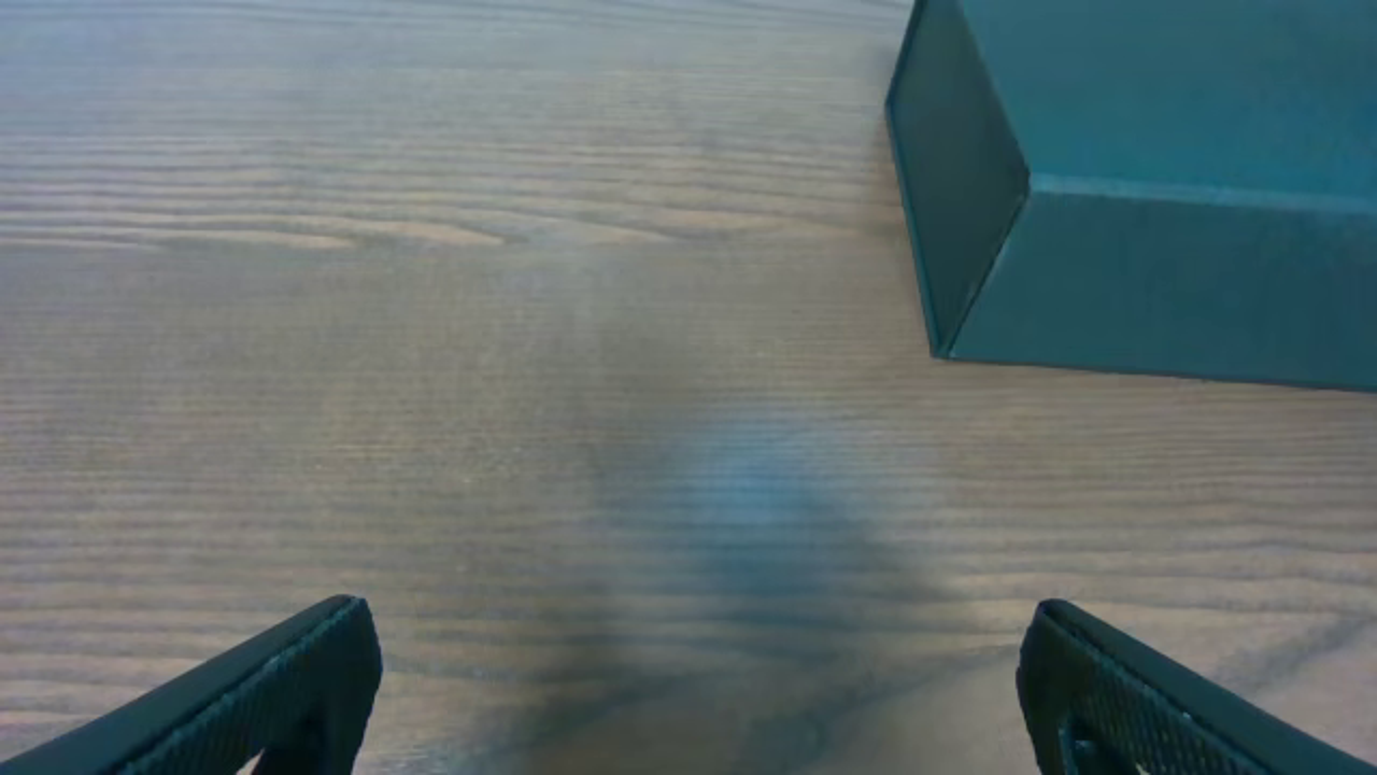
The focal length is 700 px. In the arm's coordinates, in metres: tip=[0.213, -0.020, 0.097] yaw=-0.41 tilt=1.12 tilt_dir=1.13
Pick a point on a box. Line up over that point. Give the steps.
Box: at (1134, 136)
Spot straight below the gripper: (661, 772)
Offset right in the image ~ 0.139 m
Offset up in the image ~ 0.163 m
Image right, in the arm's axes = (cos(yaw), sin(yaw)) = (cos(-0.41), sin(-0.41)) = (0.917, -0.399)
Image up, in the arm's axes = (-sin(yaw), cos(yaw)) = (0.399, 0.917)
Move = offset right * image right + offset up * image up = 0.139 * (0.917, -0.399) + 0.163 * (0.399, 0.917) = (0.193, 0.094) m
Goal = tip + move = (0.213, -0.020) + (0.193, 0.094) = (0.406, 0.074) m
Length of the move = sqrt(0.193**2 + 0.094**2) = 0.215 m
Already lined up (within 0.02 m)? 0.215 >= 0.02, so no
